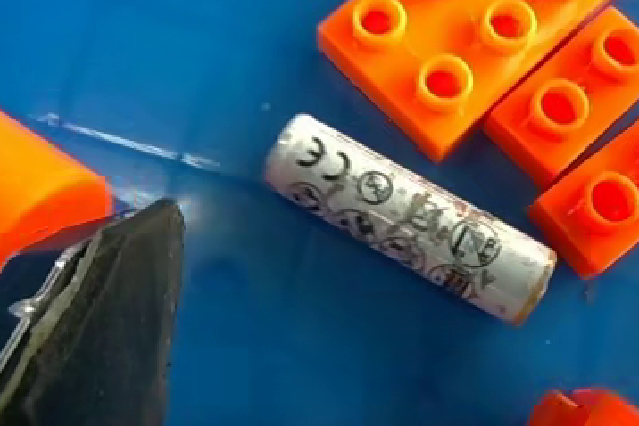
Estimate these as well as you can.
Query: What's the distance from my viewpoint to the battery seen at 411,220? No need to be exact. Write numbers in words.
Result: One hundred fifteen millimetres
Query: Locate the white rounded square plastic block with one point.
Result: No white rounded square plastic block visible
